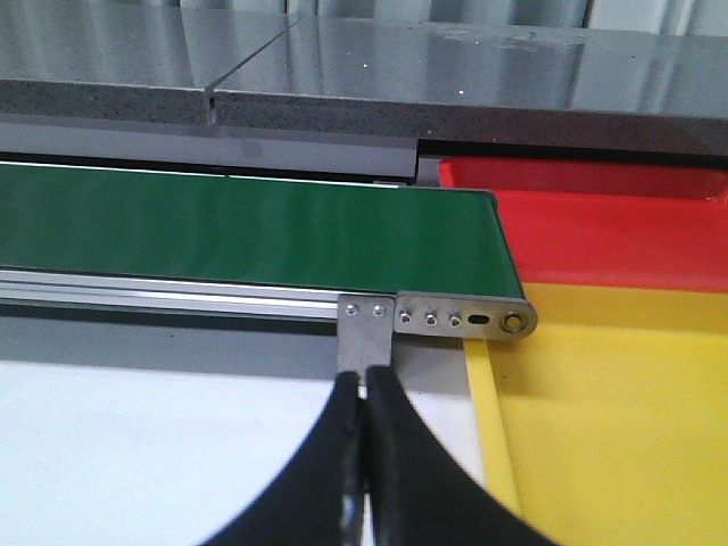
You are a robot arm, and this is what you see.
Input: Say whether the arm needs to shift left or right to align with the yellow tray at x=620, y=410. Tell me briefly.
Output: It's right for the yellow tray at x=620, y=410.
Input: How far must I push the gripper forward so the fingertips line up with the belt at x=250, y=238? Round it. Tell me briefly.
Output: 25 cm from the fingertips.
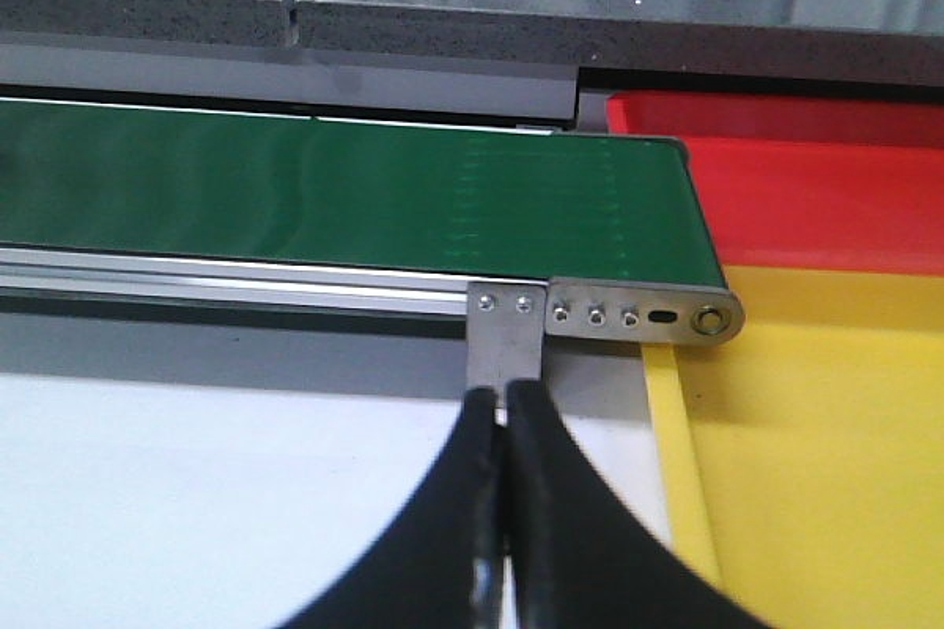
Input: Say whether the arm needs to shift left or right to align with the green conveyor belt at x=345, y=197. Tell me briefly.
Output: It's left for the green conveyor belt at x=345, y=197.
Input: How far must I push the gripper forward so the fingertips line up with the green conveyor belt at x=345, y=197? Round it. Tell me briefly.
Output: 26 cm from the fingertips.
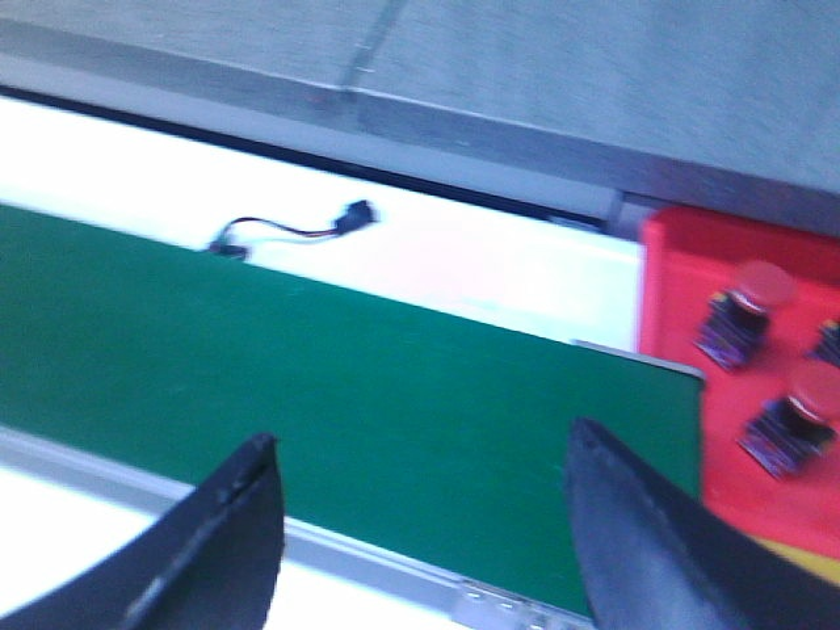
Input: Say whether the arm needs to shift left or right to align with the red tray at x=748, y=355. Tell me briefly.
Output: It's right for the red tray at x=748, y=355.
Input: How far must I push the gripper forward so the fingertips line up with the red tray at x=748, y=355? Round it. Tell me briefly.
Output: 31 cm from the fingertips.
